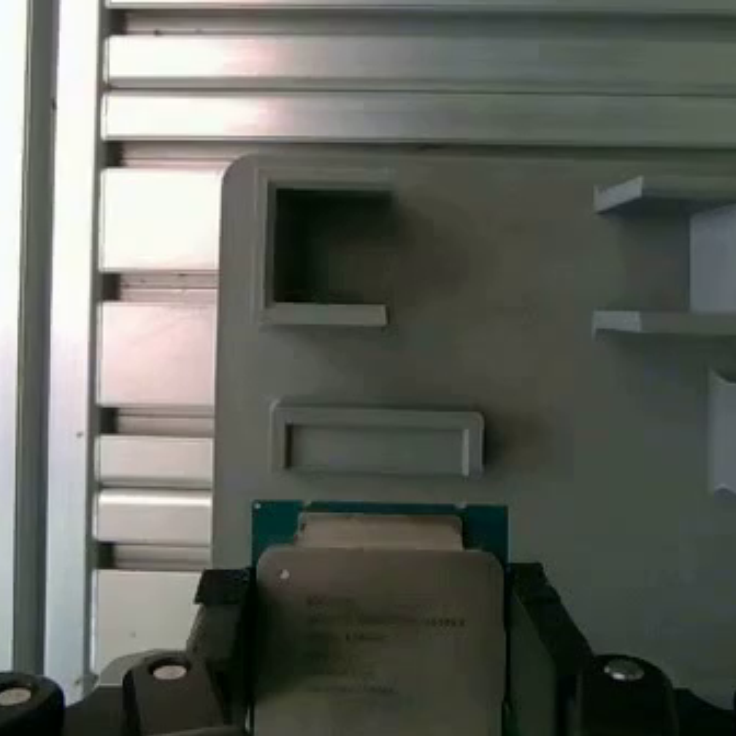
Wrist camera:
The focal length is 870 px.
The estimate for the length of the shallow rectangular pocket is 5.7 centimetres.
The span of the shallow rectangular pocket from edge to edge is 2.0 centimetres.
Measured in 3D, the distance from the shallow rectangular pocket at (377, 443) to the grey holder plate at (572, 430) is 5.6 centimetres.
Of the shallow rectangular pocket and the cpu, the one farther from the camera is the shallow rectangular pocket.
